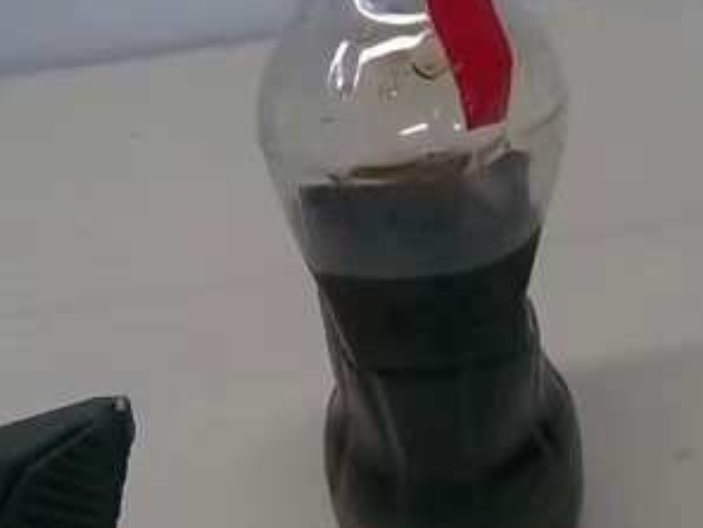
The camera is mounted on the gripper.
Operator: So how far away from us is pixel <623, 486> in this picture? Tell me briefly.
Robot: I'd say 221 millimetres.
Operator: need distance pixel <333, 443> to pixel <428, 129>
Tell me briefly.
Robot: I get 78 millimetres.
Operator: Depth estimate for pixel <604, 467>, please. Tell me briefly.
Robot: Around 228 millimetres.
Operator: What's the z-distance of pixel <516, 200> from the camera? Tell me briefly.
Robot: Roughly 172 millimetres from the viewpoint.
Operator: How much distance separates the camera from pixel <440, 462>? Tell me briefly.
Robot: The camera is 188 millimetres from pixel <440, 462>.
Operator: From the camera, how far is pixel <350, 460>? Tell me briefly.
Robot: I'd estimate 199 millimetres.
Operator: Who is nearer to the camera, pixel <428, 129> or pixel <333, 443>? Tell me briefly.
Robot: Pixel <428, 129>, I think.
Operator: I'd like to know the distance between pixel <516, 200> and pixel <350, 460>. Tell me briefly.
Robot: Just about 67 millimetres.
